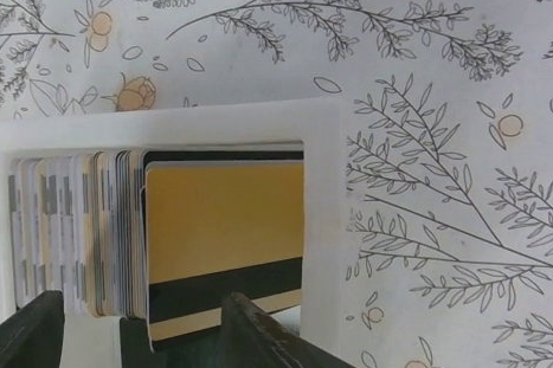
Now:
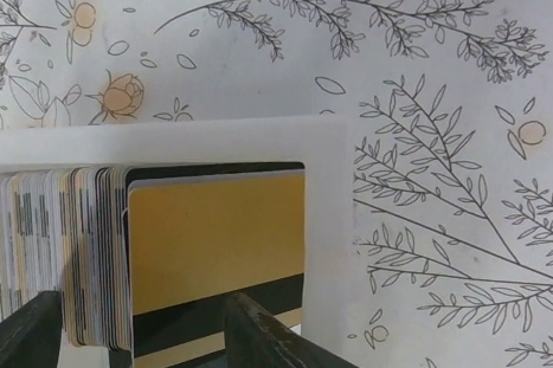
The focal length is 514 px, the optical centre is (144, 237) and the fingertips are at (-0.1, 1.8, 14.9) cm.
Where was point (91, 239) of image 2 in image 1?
[111, 216]
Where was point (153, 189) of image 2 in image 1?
[168, 170]
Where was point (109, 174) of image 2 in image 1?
[128, 156]
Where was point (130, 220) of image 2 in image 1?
[148, 197]
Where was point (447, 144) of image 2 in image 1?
[434, 137]
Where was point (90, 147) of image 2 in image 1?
[111, 131]
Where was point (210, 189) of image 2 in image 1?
[219, 172]
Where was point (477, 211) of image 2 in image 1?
[463, 198]
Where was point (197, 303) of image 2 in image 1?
[208, 276]
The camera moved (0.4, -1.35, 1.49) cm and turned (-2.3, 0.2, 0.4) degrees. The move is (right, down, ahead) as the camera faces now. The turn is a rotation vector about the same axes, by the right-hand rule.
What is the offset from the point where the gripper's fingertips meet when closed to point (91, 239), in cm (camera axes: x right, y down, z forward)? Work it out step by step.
Match in image 1: (111, 216)
Lens distortion: small
Corrected for the turn = (111, 216) rotated by (2.3, -0.2, -0.4) degrees = (109, 196)
Parallax in y = 196 - 239 = -43 px
Pixels from centre = 196 - 237 = -41 px
Depth = (focal length × move down - pixels from centre × move ahead) / parallax = (514 × (-1.35) - (-41) × 1.49) / (-43) = (-693.9 - (-61.09)) / (-43) = -632.81 / (-43) = 14.7 cm
Right of the camera = (x - centre x) × depth / focal length = (91 - 144) × 14.7 / 514 = -1.5 cm
Down from the camera = (y - centre y) × depth / focal length = (239 - 237) × 14.7 / 514 = 0.1 cm
Offset = (right, down, depth) - fingertips = (-1.5, 0.1, 14.7) - (-0.1, 1.8, 14.9) = (-1.4, -1.7, -0.2) cm
If I closed now, would that point be between the fingertips? maybe
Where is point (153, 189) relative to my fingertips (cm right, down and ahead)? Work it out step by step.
Match in image 1: (168, 170)
Lens distortion: small
Corrected for the turn = (168, 170) rotated by (2.3, -0.2, -0.4) degrees = (166, 149)
Parallax in y = 149 - 189 = -40 px
Pixels from centre = 149 - 237 = -88 px
Depth = (focal length × move down - pixels from centre × move ahead) / parallax = (514 × (-1.35) - (-88) × 1.49) / (-40) = (-693.9 - (-131.12)) / (-40) = -562.78 / (-40) = 14.1 cm
Right of the camera = (x - centre x) × depth / focal length = (153 - 144) × 14.1 / 514 = 0.2 cm
Down from the camera = (y - centre y) × depth / focal length = (189 - 237) × 14.1 / 514 = -1.3 cm
Offset = (right, down, depth) - fingertips = (0.2, -1.3, 14.1) - (-0.1, 1.8, 14.9) = (0.3, -3.1, -0.8) cm
If I closed now, would that point be between the fingertips? no
